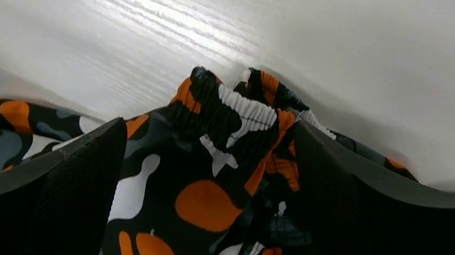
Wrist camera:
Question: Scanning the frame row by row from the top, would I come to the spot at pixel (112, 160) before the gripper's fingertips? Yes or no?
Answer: No

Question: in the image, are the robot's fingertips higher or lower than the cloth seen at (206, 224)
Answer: Higher

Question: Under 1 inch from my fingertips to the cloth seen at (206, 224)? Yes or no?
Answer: No

